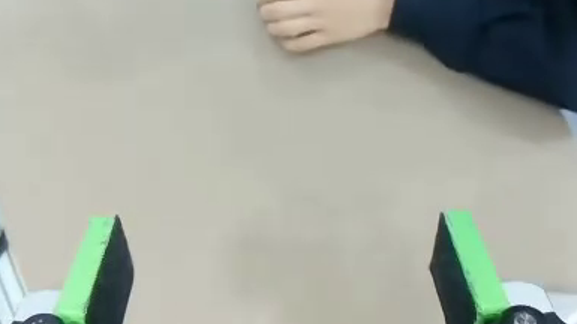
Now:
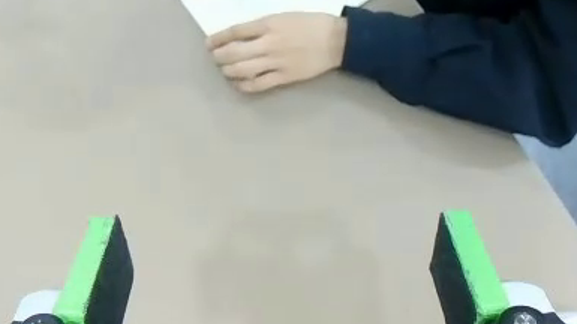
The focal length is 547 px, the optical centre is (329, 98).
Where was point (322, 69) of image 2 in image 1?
[369, 31]
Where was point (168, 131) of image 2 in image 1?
[210, 82]
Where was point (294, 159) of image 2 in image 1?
[335, 118]
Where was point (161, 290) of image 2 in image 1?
[191, 241]
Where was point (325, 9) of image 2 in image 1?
out of view
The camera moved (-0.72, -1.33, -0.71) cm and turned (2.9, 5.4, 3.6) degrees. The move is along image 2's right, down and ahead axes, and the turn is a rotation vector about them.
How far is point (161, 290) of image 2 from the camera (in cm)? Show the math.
Same point in image 1: (191, 241)
Lens distortion: too large to triangulate
Depth by eye ≈ 49.9 cm
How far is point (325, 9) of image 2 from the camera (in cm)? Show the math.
Same point in image 1: out of view, so can't triangulate
Depth by eye ≈ 61.0 cm
